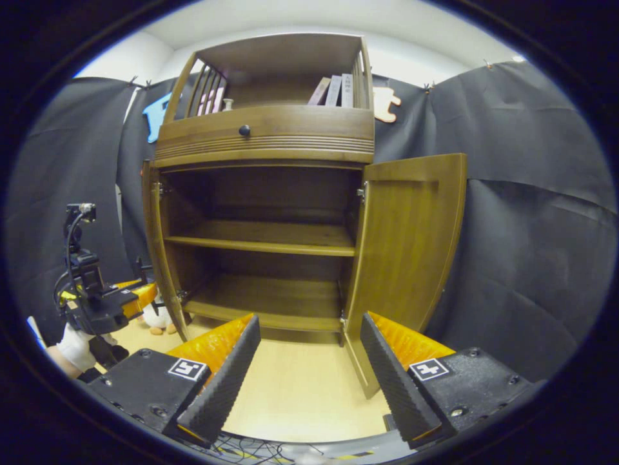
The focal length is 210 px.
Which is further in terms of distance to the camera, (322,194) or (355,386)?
(322,194)

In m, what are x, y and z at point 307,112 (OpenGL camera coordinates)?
(-0.005, 0.299, -0.378)

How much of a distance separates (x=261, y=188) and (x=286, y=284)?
1.494 ft

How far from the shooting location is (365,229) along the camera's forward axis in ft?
1.416

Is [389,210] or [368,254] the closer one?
[389,210]

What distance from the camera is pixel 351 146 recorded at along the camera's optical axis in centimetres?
40.0

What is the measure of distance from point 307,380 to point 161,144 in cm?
81.4

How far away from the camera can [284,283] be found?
2.687ft

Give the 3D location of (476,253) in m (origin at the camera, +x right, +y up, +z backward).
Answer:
(0.704, -0.095, -0.653)

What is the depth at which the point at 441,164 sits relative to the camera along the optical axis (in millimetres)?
162

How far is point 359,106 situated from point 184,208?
0.652 meters

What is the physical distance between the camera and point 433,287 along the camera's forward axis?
6.99 inches

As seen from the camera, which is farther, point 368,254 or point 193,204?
point 193,204

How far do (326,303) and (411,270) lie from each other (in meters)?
0.520

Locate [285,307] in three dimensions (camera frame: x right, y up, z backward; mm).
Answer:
(-83, -288, -654)

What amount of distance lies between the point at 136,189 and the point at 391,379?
1.264m

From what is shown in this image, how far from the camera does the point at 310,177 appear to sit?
30.87 inches

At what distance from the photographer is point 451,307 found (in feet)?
2.523

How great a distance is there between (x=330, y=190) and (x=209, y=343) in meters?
0.765

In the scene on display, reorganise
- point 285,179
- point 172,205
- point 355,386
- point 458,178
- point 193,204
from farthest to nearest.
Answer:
point 285,179 > point 193,204 > point 172,205 > point 355,386 > point 458,178

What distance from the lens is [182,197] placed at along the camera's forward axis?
565mm

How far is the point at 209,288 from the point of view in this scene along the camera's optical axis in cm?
71.0

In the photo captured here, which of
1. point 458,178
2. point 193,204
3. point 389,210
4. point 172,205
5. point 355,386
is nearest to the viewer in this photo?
point 458,178
